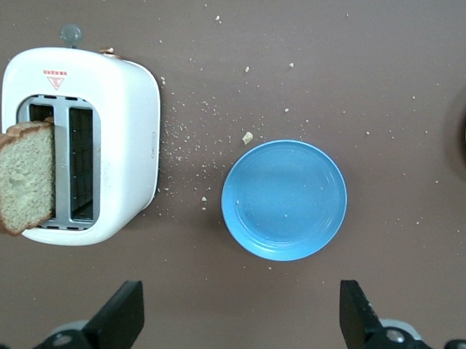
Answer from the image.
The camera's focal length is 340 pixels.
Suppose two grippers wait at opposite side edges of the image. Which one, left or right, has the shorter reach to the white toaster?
left
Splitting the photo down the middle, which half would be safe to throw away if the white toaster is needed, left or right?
right
